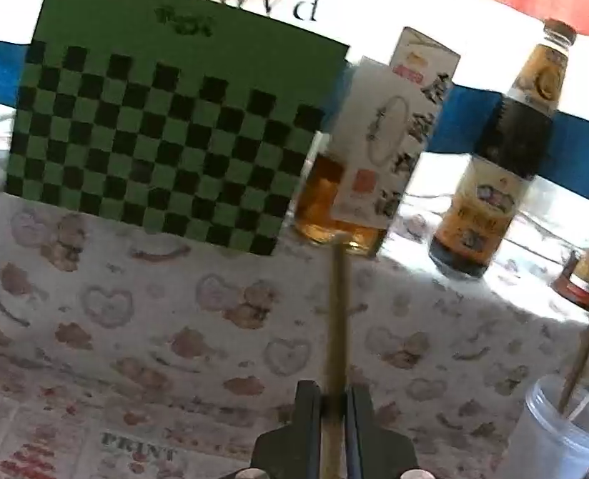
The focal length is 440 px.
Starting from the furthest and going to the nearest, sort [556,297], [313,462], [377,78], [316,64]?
[556,297] > [377,78] > [316,64] > [313,462]

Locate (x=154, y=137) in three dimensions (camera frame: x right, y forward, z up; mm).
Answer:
(-76, 226, 56)

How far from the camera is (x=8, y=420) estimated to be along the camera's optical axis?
235 millimetres

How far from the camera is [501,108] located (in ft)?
1.081

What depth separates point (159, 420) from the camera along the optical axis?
0.293 meters

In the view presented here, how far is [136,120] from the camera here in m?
0.221

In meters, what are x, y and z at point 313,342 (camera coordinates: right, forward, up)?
(0.014, 0.317, -0.076)

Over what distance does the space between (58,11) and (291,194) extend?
171 mm

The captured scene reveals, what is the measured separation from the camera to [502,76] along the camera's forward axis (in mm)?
327

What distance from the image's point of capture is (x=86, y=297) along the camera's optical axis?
269 mm

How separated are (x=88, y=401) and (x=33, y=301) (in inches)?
3.30

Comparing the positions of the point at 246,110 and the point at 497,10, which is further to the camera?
the point at 497,10

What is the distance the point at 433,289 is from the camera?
32.0 centimetres

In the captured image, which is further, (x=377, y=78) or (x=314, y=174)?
(x=314, y=174)

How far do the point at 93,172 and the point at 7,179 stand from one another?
5.9 cm

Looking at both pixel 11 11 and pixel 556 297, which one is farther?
pixel 556 297

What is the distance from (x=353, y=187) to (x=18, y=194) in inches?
8.48

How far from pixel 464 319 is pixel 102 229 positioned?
278mm

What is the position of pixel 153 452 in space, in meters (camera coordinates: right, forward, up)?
(-0.099, 0.263, -0.142)

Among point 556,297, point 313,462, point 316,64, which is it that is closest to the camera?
point 313,462

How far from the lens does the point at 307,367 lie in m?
0.323

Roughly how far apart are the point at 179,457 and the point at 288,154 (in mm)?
211

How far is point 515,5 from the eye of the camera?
296 mm
